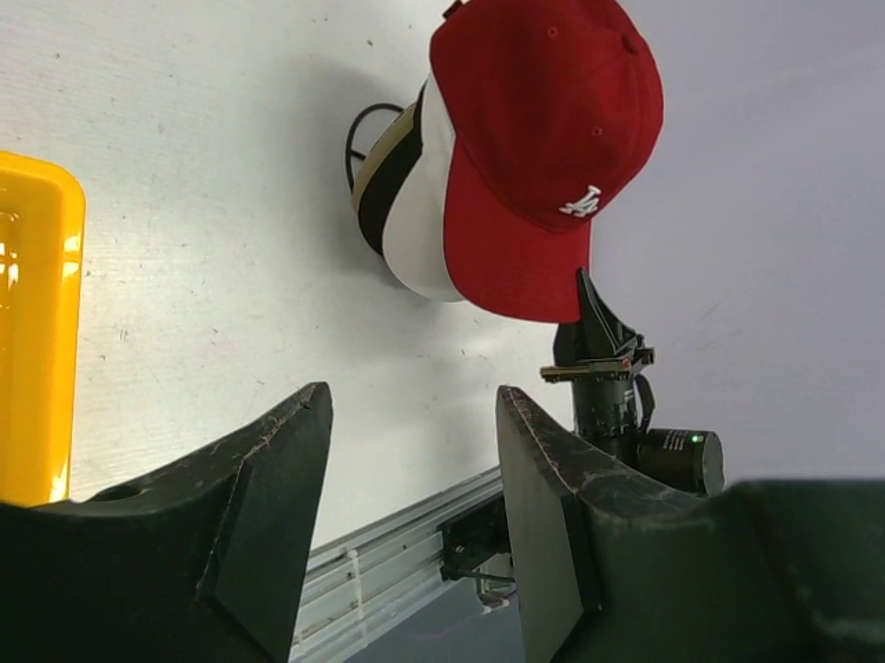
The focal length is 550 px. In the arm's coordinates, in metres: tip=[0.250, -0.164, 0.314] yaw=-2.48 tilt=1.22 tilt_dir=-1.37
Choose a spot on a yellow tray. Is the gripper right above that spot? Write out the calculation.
Yellow tray: pixel (42, 199)
Going straight down, the gripper lands at: (56, 396)
Offset right in the image ≈ -0.031 m
Offset up in the image ≈ 0.105 m
Image right, in the arm's axes = (cos(yaw), sin(yaw)) = (cos(-2.48), sin(-2.48)) = (-0.789, -0.614)
Image up, in the arm's axes = (-sin(yaw), cos(yaw)) = (0.614, -0.789)
Move = offset right × image right + offset up × image up = -0.031 × (-0.789, -0.614) + 0.105 × (0.614, -0.789) = (0.089, -0.064) m
New position = tip + move = (0.250, -0.164) + (0.089, -0.064) = (0.339, -0.228) m
Length of the move = √(0.089² + (-0.064)²) = 0.110 m
Lined up (within 0.02 m)? 0.110 ≥ 0.02, so no
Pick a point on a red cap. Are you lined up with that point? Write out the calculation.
Red cap: pixel (548, 83)
Going straight down, the gripper lands at: (56, 396)
Offset right in the image ≈ 0.195 m
Offset up in the image ≈ 0.208 m
Image right, in the arm's axes = (cos(yaw), sin(yaw)) = (cos(-2.48), sin(-2.48)) = (-0.789, -0.614)
Image up, in the arm's axes = (-sin(yaw), cos(yaw)) = (0.614, -0.789)
Move = offset right × image right + offset up × image up = 0.195 × (-0.789, -0.614) + 0.208 × (0.614, -0.789) = (-0.026, -0.284) m
New position = tip + move = (0.250, -0.164) + (-0.026, -0.284) = (0.224, -0.448) m
Length of the move = √((-0.026)² + (-0.284)²) = 0.285 m
Lined up (within 0.02 m)? 0.285 ≥ 0.02, so no
